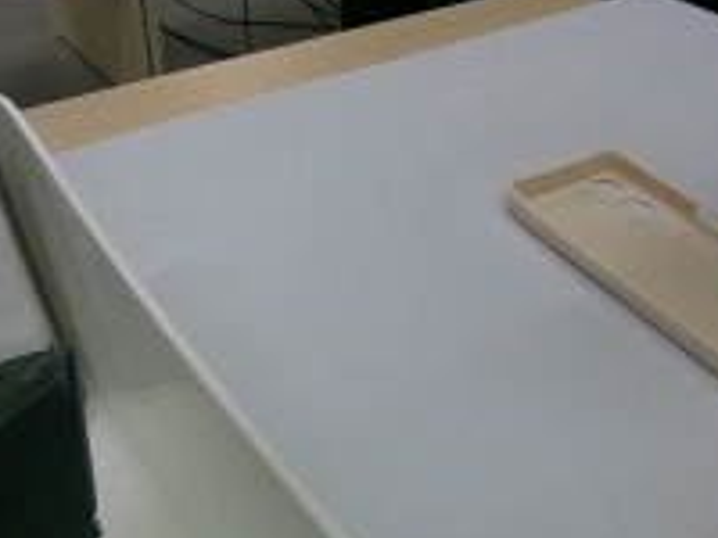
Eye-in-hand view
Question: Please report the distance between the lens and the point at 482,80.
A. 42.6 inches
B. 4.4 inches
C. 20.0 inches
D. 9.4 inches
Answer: C. 20.0 inches

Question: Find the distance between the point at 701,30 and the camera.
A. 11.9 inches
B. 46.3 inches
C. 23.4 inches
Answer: C. 23.4 inches

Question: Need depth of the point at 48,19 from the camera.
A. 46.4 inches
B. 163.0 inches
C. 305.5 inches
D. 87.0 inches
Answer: D. 87.0 inches

